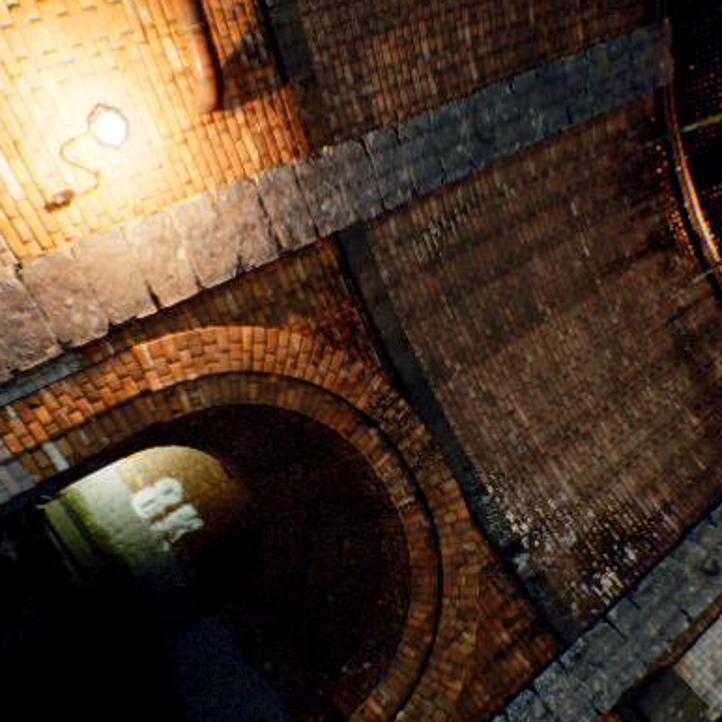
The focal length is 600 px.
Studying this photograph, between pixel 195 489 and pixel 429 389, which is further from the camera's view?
pixel 195 489

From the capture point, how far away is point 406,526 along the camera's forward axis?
5.98 m

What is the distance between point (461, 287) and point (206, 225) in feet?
9.20

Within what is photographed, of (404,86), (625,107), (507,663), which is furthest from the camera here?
(625,107)

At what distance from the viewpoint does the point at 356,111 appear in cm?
594

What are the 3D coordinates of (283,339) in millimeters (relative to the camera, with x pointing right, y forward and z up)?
(-687, 5596, 155)

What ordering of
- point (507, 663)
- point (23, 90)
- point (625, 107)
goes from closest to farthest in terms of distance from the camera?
point (23, 90) → point (507, 663) → point (625, 107)

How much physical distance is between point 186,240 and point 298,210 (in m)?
1.03

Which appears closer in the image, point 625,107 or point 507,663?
point 507,663

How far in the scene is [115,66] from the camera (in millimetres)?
4818

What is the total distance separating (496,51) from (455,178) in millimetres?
1426

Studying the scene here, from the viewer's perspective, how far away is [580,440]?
6.91 meters

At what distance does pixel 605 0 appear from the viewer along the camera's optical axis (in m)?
7.34

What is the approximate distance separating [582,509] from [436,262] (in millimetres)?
3231

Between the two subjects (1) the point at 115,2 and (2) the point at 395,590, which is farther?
(2) the point at 395,590

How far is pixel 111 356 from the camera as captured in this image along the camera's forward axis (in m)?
5.04

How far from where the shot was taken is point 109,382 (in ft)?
16.3

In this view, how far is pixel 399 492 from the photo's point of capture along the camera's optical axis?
6.04m

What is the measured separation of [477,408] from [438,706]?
10.1 ft

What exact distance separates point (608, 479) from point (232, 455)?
398 inches

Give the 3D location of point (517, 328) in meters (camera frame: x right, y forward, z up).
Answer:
(1.83, 6.96, 0.34)

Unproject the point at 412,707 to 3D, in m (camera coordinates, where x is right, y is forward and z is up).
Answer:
(0.49, 5.17, -3.26)

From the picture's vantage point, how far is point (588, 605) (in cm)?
607
